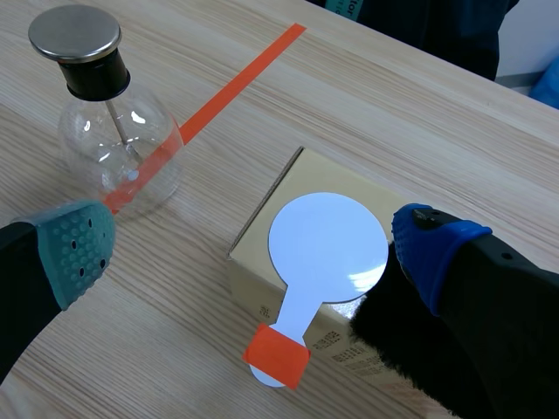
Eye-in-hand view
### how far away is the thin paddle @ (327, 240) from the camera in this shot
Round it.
20 cm

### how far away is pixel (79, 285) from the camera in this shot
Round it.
10 cm

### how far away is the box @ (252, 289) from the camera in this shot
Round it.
21 cm

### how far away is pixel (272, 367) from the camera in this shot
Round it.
17 cm

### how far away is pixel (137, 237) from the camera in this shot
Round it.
30 cm

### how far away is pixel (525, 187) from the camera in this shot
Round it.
37 cm

